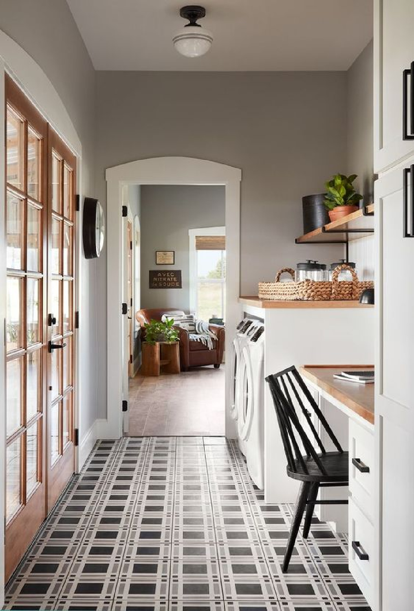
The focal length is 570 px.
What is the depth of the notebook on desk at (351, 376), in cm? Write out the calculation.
Edge pixels: (333, 377), (374, 377)
Real size ≈ 17.6 cm
Size in the image = 374 − 333 = 41 px
Depth = focal length × real size / size in the image = 570 × 17.6 / 41 = 244.7 cm
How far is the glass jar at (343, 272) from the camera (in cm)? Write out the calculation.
Edge pixels: (329, 270), (355, 270)
Real size ≈ 16.1 cm
Size in the image = 355 − 329 = 26 px
Depth = focal length × real size / size in the image = 570 × 16.1 / 26 = 353.0 cm
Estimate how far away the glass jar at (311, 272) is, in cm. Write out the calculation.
Edge pixels: (295, 271), (328, 271)
Real size ≈ 21.9 cm
Size in the image = 328 − 295 = 33 px
Depth = focal length × real size / size in the image = 570 × 21.9 / 33 = 378.3 cm
